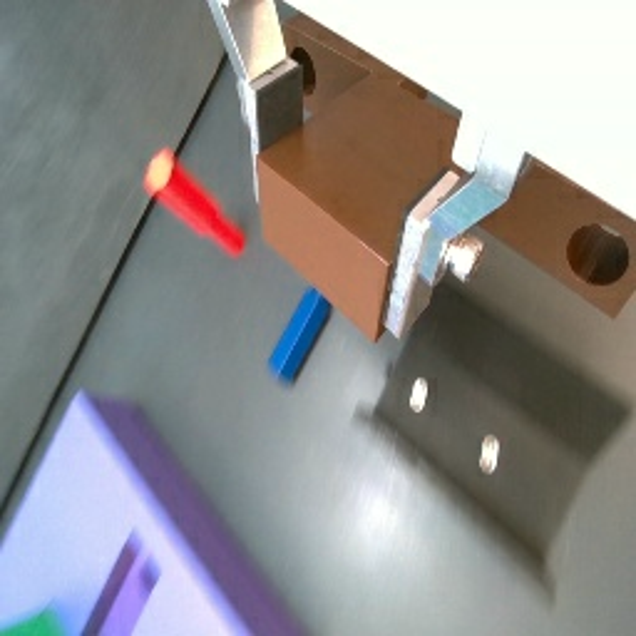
[request] So how far away from us is the spot at pixel (321, 595) in this picture (millimetres)? Answer in a sentence.
[reply] The camera is separated from the spot at pixel (321, 595) by 271 mm.
[request] what depth is the spot at pixel (463, 537) at
Measure in millimetres. Answer in a sentence.
[reply] The photo places the spot at pixel (463, 537) at a depth of 247 mm.
[request] Camera-to-spot at pixel (408, 599) range (millimetres)? Answer in a sentence.
[reply] The camera is separated from the spot at pixel (408, 599) by 252 mm.
[request] Compute the depth of the spot at pixel (48, 75) in camera coordinates. Measure in millimetres. Answer in a sentence.
[reply] From the lens, the spot at pixel (48, 75) is about 339 mm away.
[request] Is the spot at pixel (199, 321) nearer than 240 mm to the camera or not? Reply YES or NO.
[reply] NO
